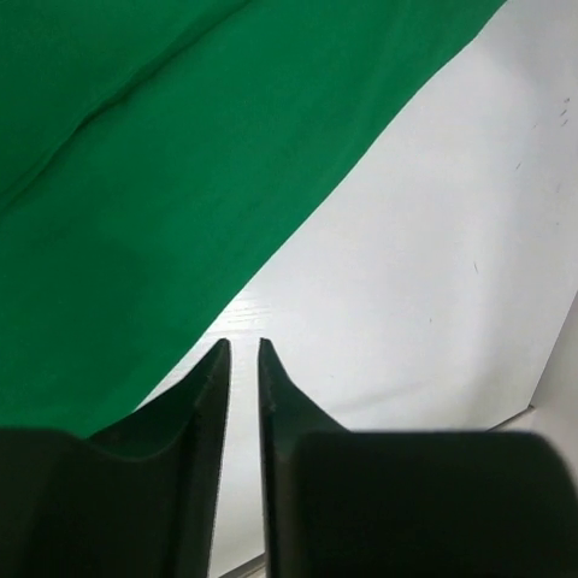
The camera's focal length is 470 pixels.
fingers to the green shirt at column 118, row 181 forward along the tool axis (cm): 7
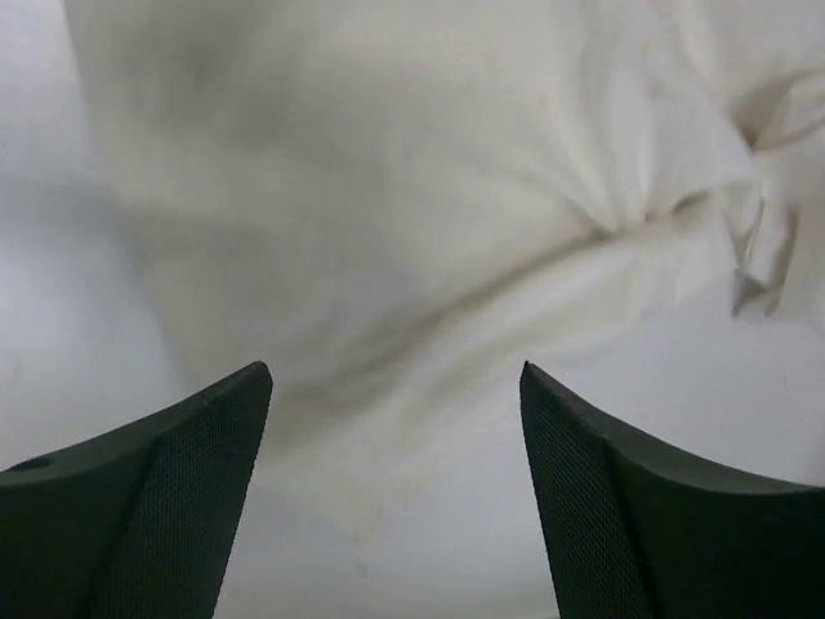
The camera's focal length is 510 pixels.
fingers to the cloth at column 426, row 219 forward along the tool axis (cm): 8
